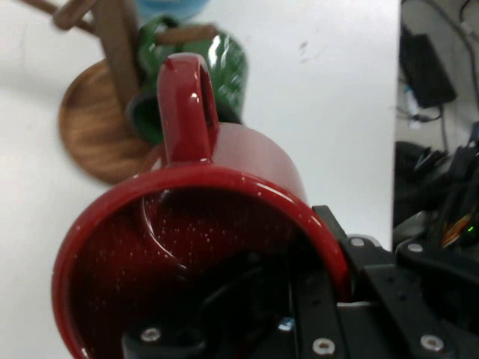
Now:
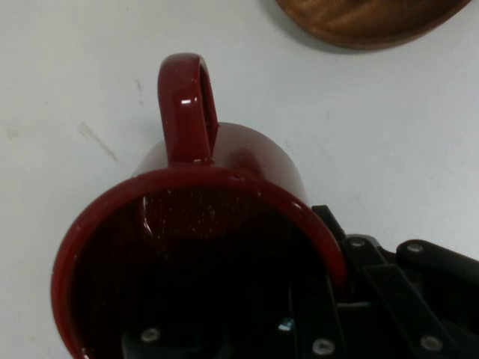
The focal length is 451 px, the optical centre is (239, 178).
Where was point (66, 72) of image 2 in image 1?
out of view
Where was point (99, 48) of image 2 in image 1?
out of view
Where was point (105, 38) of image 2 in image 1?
out of view
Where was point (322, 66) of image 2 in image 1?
[89, 193]
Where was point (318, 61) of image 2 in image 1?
[87, 189]
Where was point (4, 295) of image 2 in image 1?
out of view
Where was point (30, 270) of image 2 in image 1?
out of view
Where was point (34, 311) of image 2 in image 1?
out of view
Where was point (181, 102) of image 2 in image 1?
moved
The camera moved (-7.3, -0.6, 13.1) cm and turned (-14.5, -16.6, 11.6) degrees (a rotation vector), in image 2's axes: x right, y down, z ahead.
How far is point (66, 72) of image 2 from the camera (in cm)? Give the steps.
Same point in image 1: out of view, so can't triangulate
Depth ≈ 32.5 cm
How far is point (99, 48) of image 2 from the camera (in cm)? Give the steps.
Same point in image 1: out of view, so can't triangulate
Depth ≈ 32.2 cm
